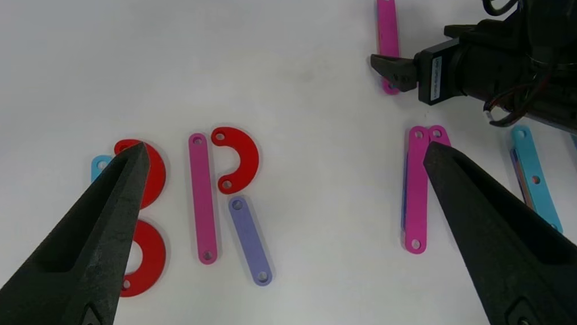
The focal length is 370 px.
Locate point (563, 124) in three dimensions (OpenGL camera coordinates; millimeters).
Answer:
(198, 27, -278)

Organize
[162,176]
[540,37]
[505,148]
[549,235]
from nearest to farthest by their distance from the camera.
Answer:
[549,235], [540,37], [162,176], [505,148]

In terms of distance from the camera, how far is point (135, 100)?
0.378 m

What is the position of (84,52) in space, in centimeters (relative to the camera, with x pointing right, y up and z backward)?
(-22.4, 12.1, -38.8)

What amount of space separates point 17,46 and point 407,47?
0.438 metres

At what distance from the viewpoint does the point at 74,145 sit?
1.169 ft

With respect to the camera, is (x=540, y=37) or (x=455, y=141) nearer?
(x=540, y=37)

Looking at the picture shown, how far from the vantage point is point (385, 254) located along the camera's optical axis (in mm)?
361

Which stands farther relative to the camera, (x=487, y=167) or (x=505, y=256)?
(x=487, y=167)

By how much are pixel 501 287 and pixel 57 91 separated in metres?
0.421

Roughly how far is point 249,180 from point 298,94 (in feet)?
0.362

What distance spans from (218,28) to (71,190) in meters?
0.234

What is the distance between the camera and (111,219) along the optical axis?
0.086 metres

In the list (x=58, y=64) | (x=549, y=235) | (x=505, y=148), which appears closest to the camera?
(x=549, y=235)

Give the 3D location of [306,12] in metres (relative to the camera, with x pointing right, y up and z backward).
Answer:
(0.021, 0.176, -0.434)

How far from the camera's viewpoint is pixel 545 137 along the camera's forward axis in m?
0.418

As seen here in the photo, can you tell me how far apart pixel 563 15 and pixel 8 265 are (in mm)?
473

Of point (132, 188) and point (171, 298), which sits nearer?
point (132, 188)

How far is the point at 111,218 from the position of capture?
86 millimetres

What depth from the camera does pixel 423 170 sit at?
0.380m

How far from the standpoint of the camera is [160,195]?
35.2cm

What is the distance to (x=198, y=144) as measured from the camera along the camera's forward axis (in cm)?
37.0

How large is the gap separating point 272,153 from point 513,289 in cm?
30.3
